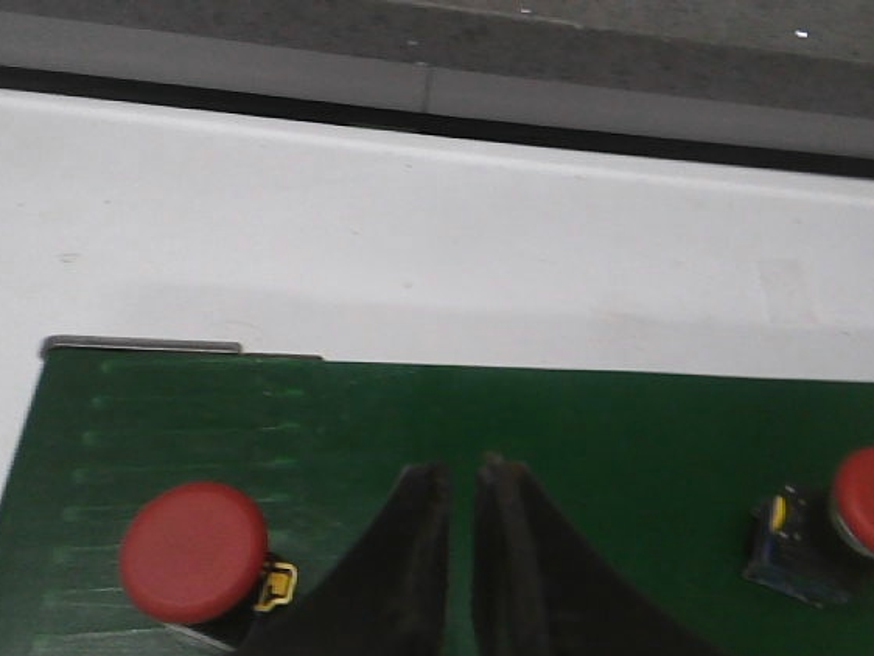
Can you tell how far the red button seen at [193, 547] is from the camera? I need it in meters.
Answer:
0.207 meters
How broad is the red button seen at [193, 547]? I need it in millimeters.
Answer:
38 millimeters
